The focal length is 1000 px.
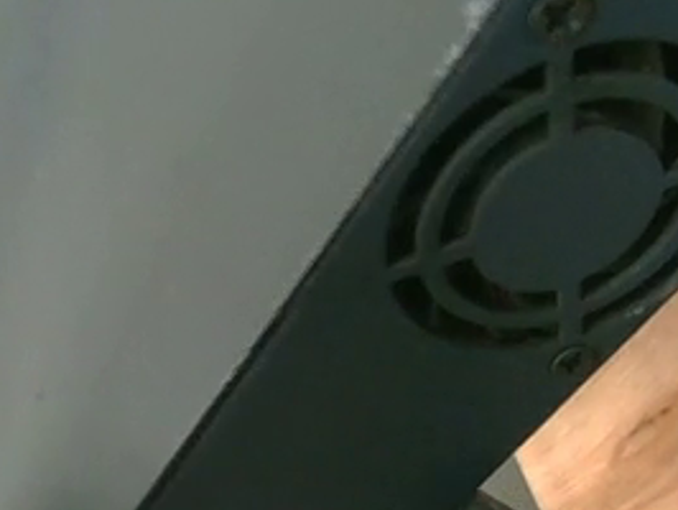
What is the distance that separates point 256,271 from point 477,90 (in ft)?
0.103

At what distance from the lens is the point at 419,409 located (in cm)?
11.9

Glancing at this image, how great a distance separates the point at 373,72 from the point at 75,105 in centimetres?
10.7

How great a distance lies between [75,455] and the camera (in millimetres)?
141

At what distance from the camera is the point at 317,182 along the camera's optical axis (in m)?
0.104

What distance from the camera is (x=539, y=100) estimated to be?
9.5cm

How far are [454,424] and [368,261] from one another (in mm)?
30

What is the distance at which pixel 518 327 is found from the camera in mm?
114

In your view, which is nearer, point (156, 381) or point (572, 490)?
point (156, 381)

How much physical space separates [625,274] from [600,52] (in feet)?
0.094

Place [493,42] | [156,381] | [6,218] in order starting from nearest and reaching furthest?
[493,42] < [156,381] < [6,218]

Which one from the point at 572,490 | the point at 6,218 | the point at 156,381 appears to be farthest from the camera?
the point at 572,490

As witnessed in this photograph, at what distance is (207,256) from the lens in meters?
0.122

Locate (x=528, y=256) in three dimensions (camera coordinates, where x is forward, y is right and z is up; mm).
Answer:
(107, 19, 0)

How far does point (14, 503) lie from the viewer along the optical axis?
0.521 ft

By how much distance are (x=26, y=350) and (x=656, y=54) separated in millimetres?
121

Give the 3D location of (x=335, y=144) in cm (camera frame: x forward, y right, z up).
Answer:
(10.3, -0.1, 1.1)

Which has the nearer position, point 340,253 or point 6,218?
point 340,253

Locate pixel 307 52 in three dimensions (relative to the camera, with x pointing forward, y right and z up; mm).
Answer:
(115, -4, 22)

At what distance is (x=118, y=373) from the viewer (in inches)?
5.31

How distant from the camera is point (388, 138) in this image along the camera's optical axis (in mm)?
95

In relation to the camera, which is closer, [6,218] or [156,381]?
[156,381]
